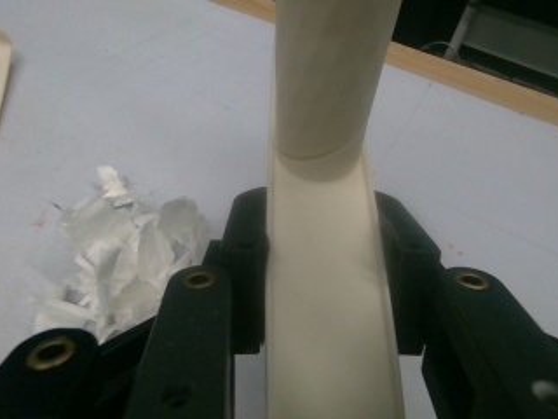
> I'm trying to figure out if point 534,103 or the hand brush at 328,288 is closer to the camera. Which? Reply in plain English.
Going with the hand brush at 328,288.
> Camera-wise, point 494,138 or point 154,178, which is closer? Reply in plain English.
Going with point 154,178.
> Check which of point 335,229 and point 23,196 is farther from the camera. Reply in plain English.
Point 23,196 is further.
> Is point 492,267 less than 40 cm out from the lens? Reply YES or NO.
YES
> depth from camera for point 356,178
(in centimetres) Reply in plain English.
It's about 10.0 cm away.
